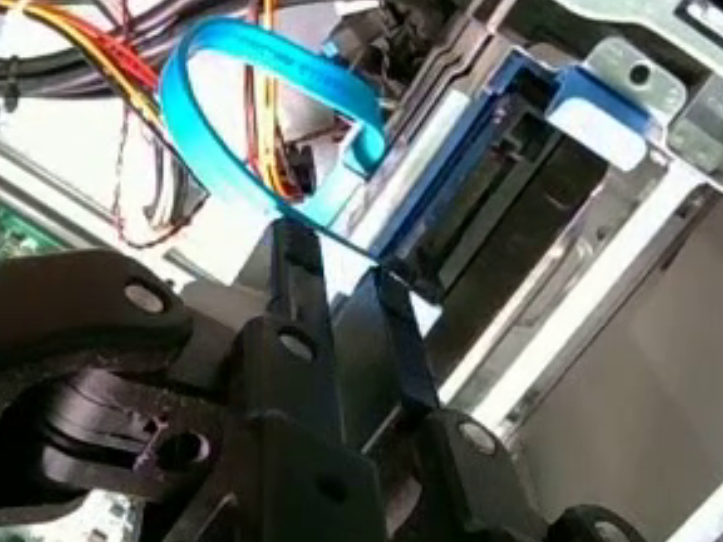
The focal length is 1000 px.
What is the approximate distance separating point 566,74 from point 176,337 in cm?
9.4

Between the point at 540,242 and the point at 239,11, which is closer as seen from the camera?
the point at 540,242

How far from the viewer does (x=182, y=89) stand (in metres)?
0.177

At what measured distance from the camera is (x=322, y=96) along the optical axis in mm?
222

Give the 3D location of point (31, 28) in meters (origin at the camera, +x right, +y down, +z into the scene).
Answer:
(-0.097, -0.071, 0.288)

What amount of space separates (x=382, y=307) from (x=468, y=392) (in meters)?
0.049

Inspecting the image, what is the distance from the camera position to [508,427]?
35.9 centimetres

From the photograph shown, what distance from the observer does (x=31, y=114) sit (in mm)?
330

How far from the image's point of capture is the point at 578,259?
0.620 feet

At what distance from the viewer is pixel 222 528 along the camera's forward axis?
0.092m

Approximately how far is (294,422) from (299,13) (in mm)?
242

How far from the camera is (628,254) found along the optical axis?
185 mm

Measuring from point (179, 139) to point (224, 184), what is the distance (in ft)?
0.040

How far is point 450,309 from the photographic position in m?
0.190

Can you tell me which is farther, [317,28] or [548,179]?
[317,28]

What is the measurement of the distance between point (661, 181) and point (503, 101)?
3.1 cm

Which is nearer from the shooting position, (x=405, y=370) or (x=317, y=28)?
(x=405, y=370)

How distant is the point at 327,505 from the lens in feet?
0.295

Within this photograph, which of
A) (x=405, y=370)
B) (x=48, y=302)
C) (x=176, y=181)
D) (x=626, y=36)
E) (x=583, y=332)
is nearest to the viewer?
(x=48, y=302)

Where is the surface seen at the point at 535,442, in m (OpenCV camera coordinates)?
(0.058, 0.059, 0.341)

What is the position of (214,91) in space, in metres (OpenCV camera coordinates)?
(-0.047, -0.057, 0.318)

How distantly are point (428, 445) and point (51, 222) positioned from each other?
9.61 inches

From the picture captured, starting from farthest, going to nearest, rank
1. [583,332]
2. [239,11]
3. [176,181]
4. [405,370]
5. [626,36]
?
[583,332], [176,181], [239,11], [626,36], [405,370]
